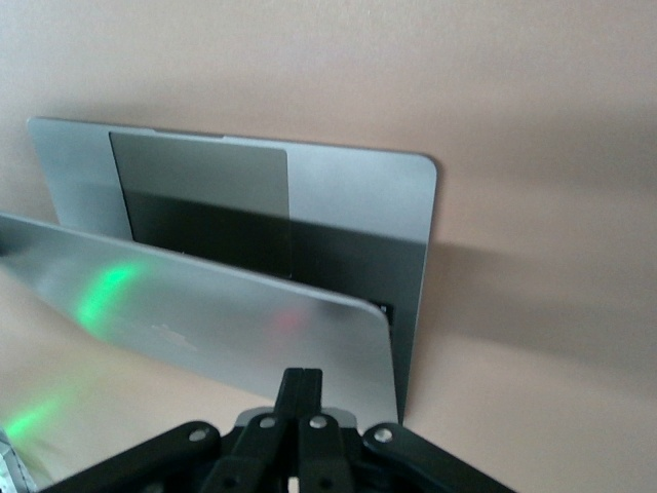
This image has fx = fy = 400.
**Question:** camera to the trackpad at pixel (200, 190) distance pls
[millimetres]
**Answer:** 260 millimetres

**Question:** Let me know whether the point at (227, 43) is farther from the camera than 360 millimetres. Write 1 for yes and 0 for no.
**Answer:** 0

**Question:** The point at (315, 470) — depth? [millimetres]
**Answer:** 89 millimetres

